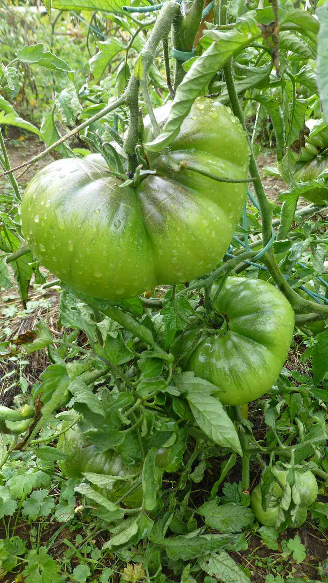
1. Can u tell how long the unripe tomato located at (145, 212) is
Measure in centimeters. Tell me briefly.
Best guess, 13.7 cm.
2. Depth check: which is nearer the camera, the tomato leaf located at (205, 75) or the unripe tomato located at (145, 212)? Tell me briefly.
the tomato leaf
